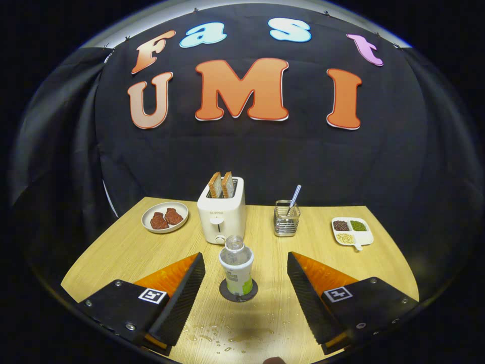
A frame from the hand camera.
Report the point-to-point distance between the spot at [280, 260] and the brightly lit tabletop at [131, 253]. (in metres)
0.460m
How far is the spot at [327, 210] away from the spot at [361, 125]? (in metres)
0.421m
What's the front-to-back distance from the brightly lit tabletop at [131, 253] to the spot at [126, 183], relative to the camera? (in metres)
0.421m
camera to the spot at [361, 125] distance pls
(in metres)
0.472m
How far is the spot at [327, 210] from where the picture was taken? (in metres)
0.612m
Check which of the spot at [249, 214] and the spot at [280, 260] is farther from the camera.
The spot at [249, 214]
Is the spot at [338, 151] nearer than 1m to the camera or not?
Yes
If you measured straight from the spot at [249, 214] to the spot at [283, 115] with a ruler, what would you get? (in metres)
0.431m
